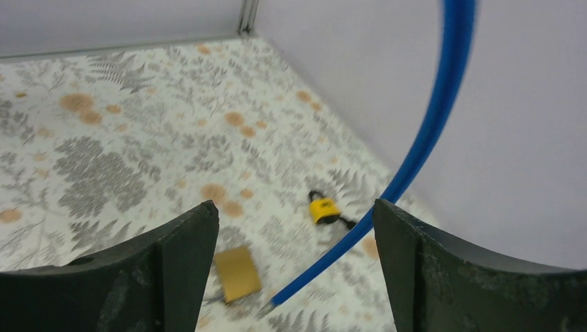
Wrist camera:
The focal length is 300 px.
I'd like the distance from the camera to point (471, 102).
~504 millimeters.
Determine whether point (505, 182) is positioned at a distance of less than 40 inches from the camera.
Yes.
